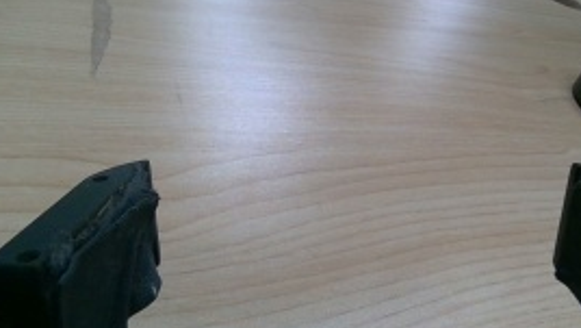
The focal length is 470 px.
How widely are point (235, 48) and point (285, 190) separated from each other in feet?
0.36

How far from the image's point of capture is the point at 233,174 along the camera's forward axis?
7.14 inches

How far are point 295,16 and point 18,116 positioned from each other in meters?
0.18

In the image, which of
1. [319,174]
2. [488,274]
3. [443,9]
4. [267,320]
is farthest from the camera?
[443,9]

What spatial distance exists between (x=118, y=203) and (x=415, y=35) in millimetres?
294

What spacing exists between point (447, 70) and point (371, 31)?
0.192 ft

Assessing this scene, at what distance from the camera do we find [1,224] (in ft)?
0.47

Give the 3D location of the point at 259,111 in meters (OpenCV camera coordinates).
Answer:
(-0.014, -0.024, 0.217)

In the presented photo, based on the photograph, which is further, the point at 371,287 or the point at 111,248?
the point at 371,287

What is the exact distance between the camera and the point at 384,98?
25.3 cm

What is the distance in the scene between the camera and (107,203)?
0.255 ft

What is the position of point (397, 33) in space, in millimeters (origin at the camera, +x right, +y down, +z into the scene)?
(75, -90, 327)

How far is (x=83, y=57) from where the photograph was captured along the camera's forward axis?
0.22 metres

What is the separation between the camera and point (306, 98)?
0.771 ft

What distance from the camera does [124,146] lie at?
181mm

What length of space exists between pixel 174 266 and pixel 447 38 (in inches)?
10.99

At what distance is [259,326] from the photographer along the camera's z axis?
0.440 feet

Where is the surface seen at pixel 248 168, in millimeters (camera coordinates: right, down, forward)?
(-16, 2, 186)

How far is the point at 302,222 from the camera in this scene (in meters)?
0.17

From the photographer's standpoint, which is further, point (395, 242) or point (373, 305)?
point (395, 242)

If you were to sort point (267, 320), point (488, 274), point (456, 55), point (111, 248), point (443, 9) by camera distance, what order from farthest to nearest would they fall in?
point (443, 9), point (456, 55), point (488, 274), point (267, 320), point (111, 248)

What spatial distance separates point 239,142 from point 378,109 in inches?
3.24
